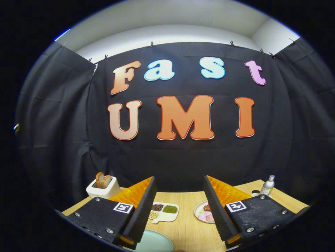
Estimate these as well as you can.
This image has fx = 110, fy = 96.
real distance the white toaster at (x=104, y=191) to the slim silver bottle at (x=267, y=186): 718 millimetres.
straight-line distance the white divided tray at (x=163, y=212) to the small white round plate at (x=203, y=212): 187 millimetres.
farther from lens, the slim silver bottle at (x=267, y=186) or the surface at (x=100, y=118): The surface at (x=100, y=118).
